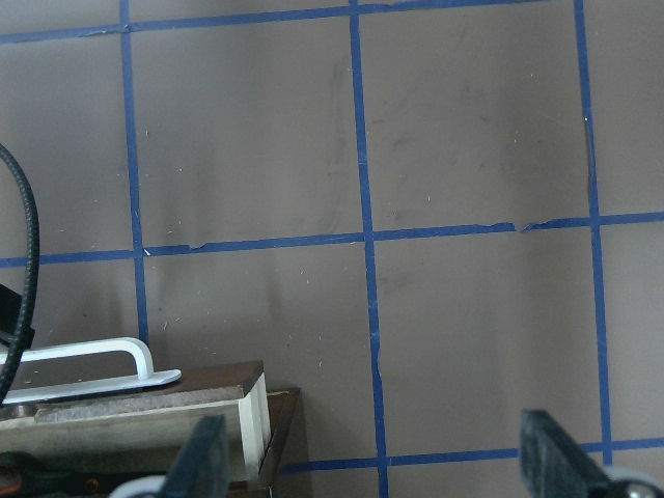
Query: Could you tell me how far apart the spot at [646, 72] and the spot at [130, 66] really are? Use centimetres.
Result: About 54.4 cm.
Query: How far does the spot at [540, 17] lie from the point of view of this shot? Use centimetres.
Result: About 50.3 cm.
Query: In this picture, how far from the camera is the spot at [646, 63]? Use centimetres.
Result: About 50.3 cm.
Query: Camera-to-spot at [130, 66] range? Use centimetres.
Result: About 50.7 cm.
